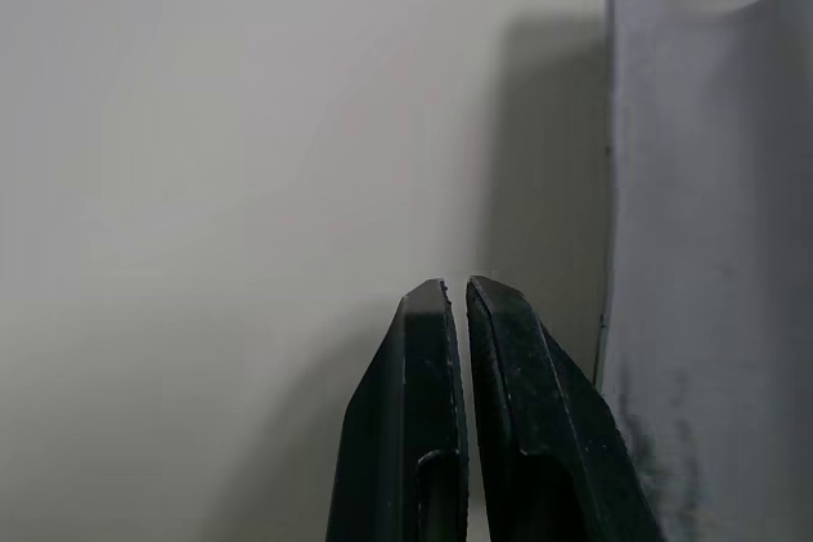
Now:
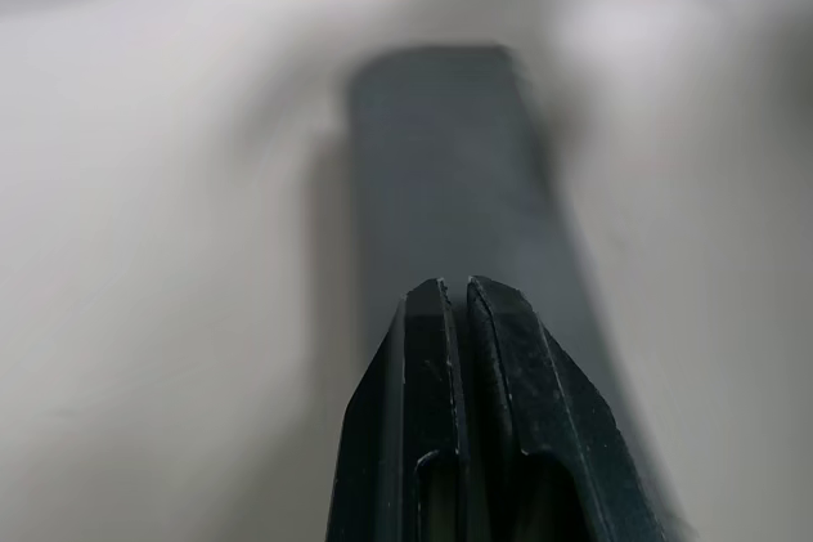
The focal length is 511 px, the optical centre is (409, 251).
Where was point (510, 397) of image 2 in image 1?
on the gripper
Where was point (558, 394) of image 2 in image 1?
on the gripper
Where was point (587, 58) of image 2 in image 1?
out of view
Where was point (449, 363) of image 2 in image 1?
on the gripper
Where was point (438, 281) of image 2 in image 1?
on the gripper
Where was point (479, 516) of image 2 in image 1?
on the gripper
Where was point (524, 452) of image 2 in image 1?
on the gripper
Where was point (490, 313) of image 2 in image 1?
on the gripper
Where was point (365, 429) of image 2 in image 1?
on the gripper
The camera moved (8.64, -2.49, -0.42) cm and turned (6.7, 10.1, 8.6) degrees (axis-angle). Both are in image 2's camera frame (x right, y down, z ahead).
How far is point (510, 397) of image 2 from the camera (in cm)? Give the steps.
In image 1: it moves with the camera, so can't triangulate
Estimated depth ≈ 6.2 cm
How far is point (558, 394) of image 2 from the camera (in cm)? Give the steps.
In image 1: it moves with the camera, so can't triangulate
Estimated depth ≈ 6.3 cm
